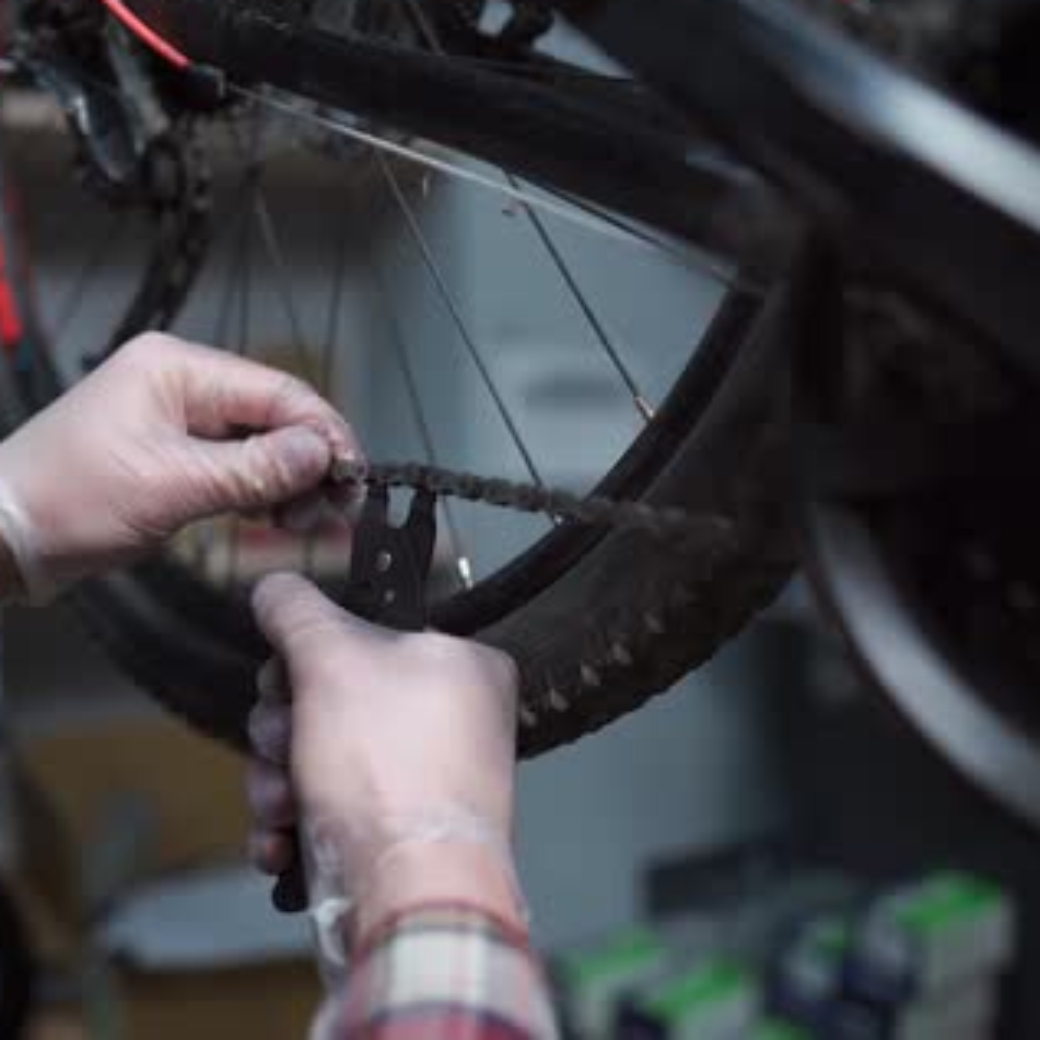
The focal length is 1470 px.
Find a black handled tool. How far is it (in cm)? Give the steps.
Pixel: (382, 605)
Edges: (287, 910), (415, 493)
Size in pixels = √((415 - 287)² + (910 - 493)²) = 436 px
Real size ≈ 16.5 cm
Distance = focal length × real size / size in pixels = 1470 × 16.5 / 436 = 55.6 cm
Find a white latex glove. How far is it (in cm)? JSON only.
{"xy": [136, 467], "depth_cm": 62.1}
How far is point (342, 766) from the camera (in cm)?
49.7
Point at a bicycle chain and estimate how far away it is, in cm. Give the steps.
Pixel: (542, 500)
Edges: (336, 467), (739, 533)
Size in pixels = √((739 - 336)² + (533 - 467)²) = 408 px
Real size ≈ 13.7 cm
Distance = focal length × real size / size in pixels = 1470 × 13.7 / 408 = 49.4 cm
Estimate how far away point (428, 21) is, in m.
0.586
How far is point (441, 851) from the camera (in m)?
0.466
